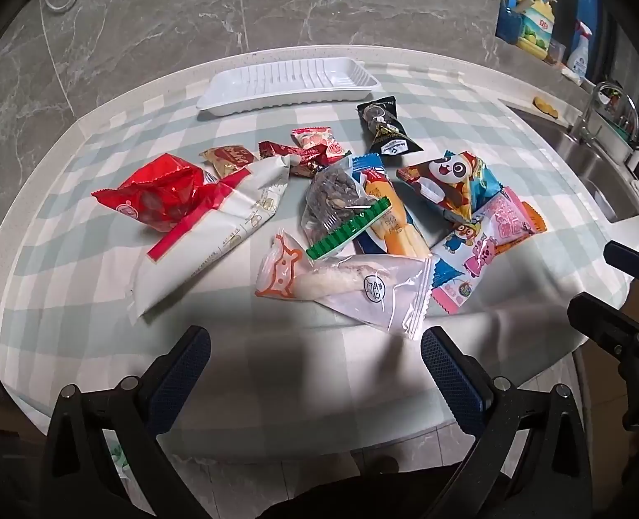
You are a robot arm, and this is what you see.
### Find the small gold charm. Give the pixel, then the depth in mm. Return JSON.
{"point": null, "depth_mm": null}

### Can you see the orange cartoon? Return JSON.
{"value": true}

### What distance separates the point at [335, 338] from the point at [133, 153] in mm? Return JSON.
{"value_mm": 367}

### What depth does the camera see the long white packet near [206, 246] at in mm? Return JSON.
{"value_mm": 160}

### Calculate the distance from the point at [116, 154] to the point at [267, 446]. [mm] Return JSON.
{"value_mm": 428}

